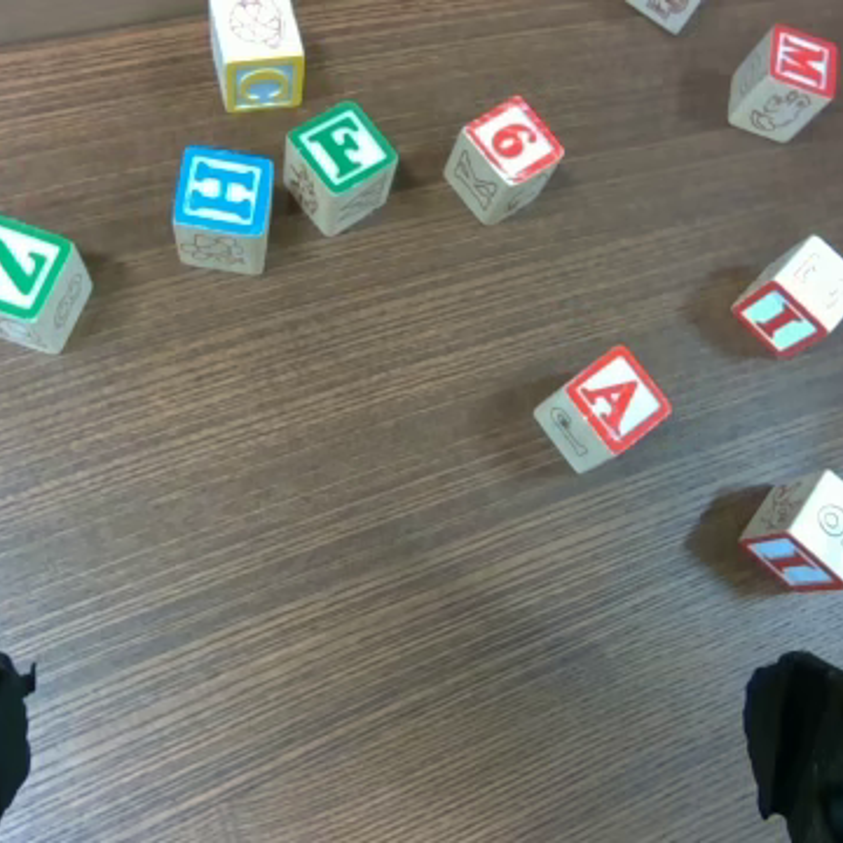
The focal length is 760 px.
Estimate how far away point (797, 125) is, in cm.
33.1
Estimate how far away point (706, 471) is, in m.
0.291
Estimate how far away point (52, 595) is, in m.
0.241
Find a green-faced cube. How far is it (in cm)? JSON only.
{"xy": [340, 155], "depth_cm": 26.7}
